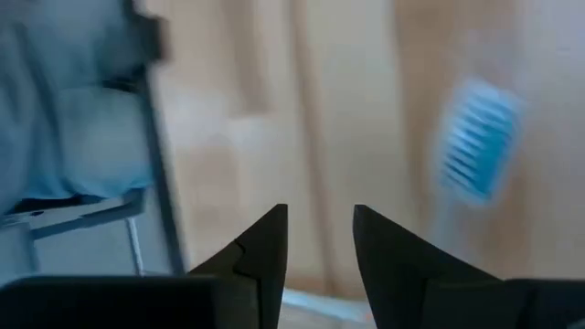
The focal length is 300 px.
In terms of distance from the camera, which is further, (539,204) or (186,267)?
(186,267)

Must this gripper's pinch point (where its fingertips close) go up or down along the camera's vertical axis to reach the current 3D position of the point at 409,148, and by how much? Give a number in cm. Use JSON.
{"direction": "up", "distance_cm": 2.5}

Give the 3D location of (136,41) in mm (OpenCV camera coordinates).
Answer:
(-94, -75, 176)

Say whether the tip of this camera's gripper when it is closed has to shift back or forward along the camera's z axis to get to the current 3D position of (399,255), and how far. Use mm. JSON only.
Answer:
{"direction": "back", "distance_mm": 42}

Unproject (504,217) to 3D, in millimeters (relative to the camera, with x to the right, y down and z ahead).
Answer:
(74, 18, 103)

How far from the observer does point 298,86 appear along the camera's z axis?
13.7 cm

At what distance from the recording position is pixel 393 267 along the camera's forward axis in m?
0.071

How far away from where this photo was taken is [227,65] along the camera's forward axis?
0.512 ft

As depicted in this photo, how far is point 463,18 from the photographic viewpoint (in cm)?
10.1

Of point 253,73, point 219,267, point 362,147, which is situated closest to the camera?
point 219,267

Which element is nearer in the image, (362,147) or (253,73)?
(362,147)

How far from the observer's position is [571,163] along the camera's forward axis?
9.2 centimetres

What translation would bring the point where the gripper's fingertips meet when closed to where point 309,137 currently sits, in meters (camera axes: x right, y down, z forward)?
(-0.003, -0.032, 0.028)

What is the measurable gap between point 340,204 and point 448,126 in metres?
0.054

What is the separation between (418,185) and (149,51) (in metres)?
0.164

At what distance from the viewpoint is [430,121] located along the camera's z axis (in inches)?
4.37

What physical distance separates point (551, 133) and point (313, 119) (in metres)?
0.085

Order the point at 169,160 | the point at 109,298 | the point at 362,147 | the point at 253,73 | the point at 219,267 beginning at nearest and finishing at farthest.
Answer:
the point at 109,298, the point at 219,267, the point at 362,147, the point at 253,73, the point at 169,160

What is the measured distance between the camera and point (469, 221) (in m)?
0.109

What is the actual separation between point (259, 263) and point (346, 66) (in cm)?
9.2

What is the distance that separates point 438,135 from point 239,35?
10.5 cm

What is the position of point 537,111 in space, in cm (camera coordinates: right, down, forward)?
(7.9, -1.7, 9.5)

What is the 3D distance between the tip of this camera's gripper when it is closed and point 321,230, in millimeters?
35

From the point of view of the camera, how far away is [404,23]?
0.111 m

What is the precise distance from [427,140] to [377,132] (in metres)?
0.019

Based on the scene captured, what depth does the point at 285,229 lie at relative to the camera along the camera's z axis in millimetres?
92

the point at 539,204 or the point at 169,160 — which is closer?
the point at 539,204
